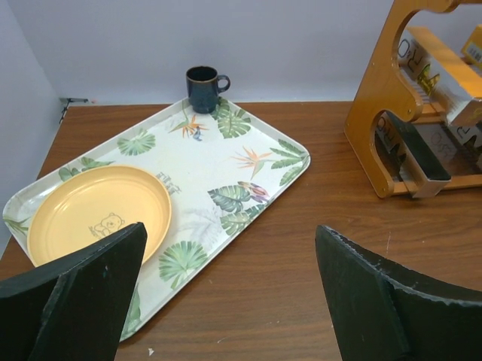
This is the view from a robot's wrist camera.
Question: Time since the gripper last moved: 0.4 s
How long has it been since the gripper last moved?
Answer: 0.4 seconds

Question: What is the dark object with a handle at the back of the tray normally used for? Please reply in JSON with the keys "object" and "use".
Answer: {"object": "mug", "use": "holding drinks such as coffee or tea"}

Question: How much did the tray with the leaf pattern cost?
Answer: I can't tell the tray's price from the photo.

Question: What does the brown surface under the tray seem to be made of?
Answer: It seems to be made of wood, or something with a wood-grain finish.

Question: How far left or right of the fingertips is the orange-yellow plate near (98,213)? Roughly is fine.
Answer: left by 22 cm

